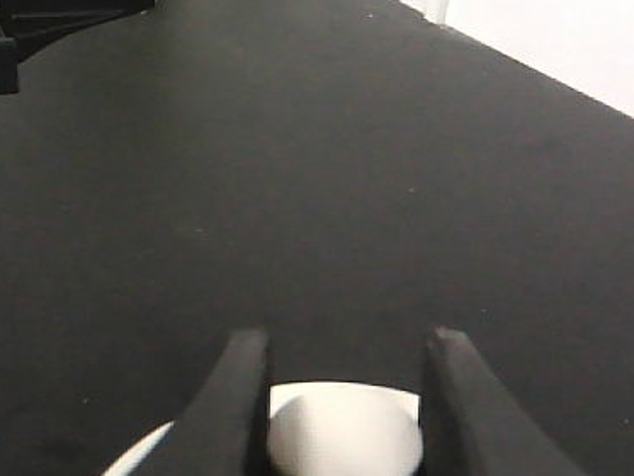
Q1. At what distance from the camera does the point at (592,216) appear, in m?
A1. approx. 0.713 m

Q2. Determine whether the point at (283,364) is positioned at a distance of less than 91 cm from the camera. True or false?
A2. true

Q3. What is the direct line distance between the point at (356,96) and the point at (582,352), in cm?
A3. approx. 41.1 cm

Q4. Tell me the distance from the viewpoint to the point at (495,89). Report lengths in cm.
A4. approx. 92.8 cm

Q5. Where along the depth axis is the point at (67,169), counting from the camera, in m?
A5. approx. 0.681 m

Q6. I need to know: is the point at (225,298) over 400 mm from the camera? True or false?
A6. true

